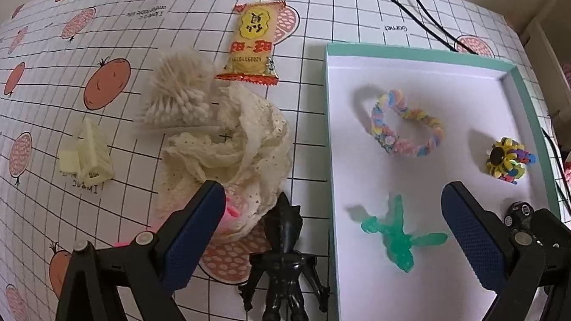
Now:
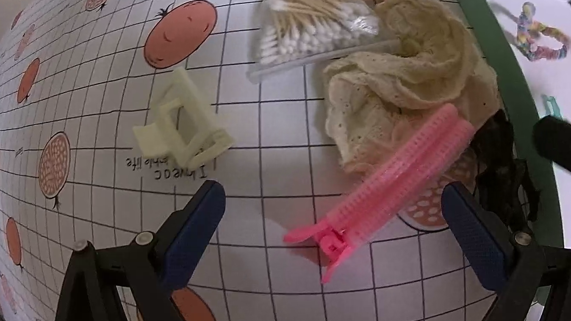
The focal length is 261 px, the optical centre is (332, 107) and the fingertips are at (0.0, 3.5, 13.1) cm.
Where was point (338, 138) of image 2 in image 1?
[160, 192]
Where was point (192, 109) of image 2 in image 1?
[86, 149]
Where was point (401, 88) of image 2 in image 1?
[198, 168]
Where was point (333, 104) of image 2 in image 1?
[164, 167]
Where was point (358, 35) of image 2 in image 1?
[192, 118]
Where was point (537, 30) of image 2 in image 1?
[415, 117]
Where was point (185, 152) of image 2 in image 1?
[81, 175]
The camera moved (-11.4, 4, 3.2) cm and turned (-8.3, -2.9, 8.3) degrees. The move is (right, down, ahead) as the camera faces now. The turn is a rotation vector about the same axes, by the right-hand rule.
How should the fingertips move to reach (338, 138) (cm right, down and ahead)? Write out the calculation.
In image 1: (160, 192)
Lens distortion: too large to triangulate
Depth ≈ 13.9 cm
Right of the camera = (x − centre x) × depth / focal length = (338 − 332) × 13.9 / 261 = 0.3 cm
Down from the camera = (y − centre y) × depth / focal length = (138 − 107) × 13.9 / 261 = 1.7 cm
From the fingertips = (right, down, depth) − fingertips = (0.3, 1.7, 13.9) − (0.0, 3.5, 13.1) = (0.3, -1.8, 0.8) cm
Is that point where the fingertips would close? maybe
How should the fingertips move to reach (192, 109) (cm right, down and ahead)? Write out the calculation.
In image 1: (86, 149)
Lens distortion: too large to triangulate
Depth ≈ 12.3 cm
Right of the camera ≈ -7.3 cm
Down from the camera ≈ 0.1 cm
From the fingertips = (right, down, depth) − fingertips = (-7.3, 0.1, 12.3) − (0.0, 3.5, 13.1) = (-7.3, -3.4, -0.8) cm
Is that point where the fingertips would close? no
